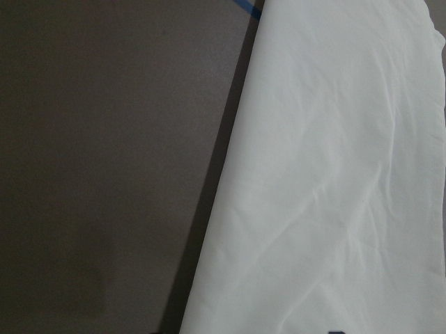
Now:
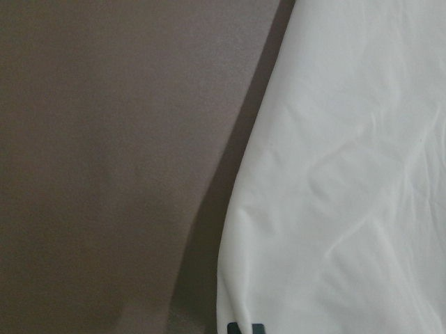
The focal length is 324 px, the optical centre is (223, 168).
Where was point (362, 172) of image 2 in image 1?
[308, 244]
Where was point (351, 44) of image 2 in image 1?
[290, 134]
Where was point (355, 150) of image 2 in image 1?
[300, 227]
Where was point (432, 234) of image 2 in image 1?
[383, 279]
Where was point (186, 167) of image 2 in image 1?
[150, 276]
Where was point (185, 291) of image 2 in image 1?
out of view
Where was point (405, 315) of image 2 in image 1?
out of view
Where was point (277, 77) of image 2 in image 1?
[224, 182]
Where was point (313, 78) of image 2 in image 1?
[256, 175]
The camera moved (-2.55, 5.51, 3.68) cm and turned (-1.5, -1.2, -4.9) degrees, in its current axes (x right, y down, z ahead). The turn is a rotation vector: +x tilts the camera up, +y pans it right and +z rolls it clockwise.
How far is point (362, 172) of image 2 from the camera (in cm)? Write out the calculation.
In image 1: (308, 244)
Lens distortion: small
Without the rotation = (308, 244) rotated by (1.5, 1.2, 4.9) degrees = (308, 243)
Parallax in y = 243 − 172 = 71 px
Pixels from centre = 243 − 168 = 75 px
Depth = (focal length × move down − pixels from centre × move ahead) ÷ parallax = (324 × 5.51 − 75 × 3.68) ÷ 71 = (1785.24 − 276) ÷ 71 = 1509.24 ÷ 71 = 21.3 cm
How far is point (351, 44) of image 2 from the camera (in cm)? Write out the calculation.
In image 1: (290, 134)
Lens distortion: small
Without the rotation = (290, 134) rotated by (1.5, 1.2, 4.9) degrees = (300, 131)
Parallax in y = 131 − 44 = 87 px
Pixels from centre = 131 − 168 = -37 px
Depth = (focal length × move down − pixels from centre × move ahead) ÷ parallax = (324 × 5.51 − (-37) × 3.68) ÷ 87 = (1785.24 − (-136.16)) ÷ 87 = 1921.4 ÷ 87 = 22.1 cm
